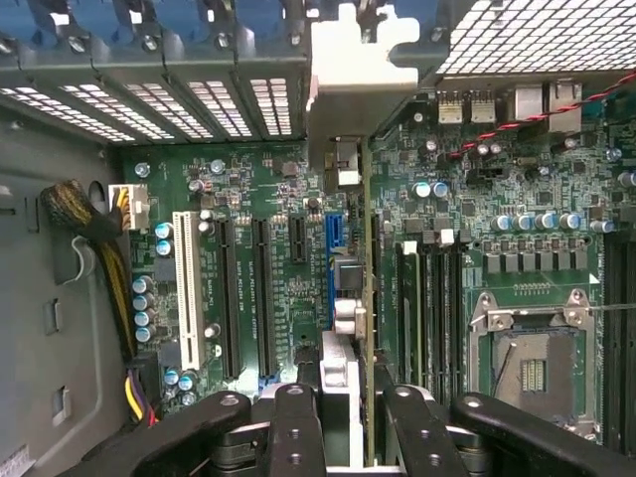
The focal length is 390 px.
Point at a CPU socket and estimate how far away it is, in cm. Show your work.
Location: (533, 363)
Edges: (468, 362), (595, 362)
Size in the image = 595 − 468 = 127 px
True size ≈ 7.8 cm
Depth = focal length × true size / size in the image = 390 × 7.8 / 127 = 24.0 cm
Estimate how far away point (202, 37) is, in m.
0.107
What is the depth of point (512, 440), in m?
0.090
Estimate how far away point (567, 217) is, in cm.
22.0
